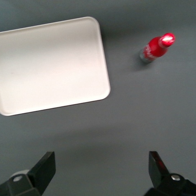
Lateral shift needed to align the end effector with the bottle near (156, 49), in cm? right by 12.2
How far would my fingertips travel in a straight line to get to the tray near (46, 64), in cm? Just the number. 44.6
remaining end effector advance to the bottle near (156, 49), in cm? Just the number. 25.7
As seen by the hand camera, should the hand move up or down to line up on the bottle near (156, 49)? up
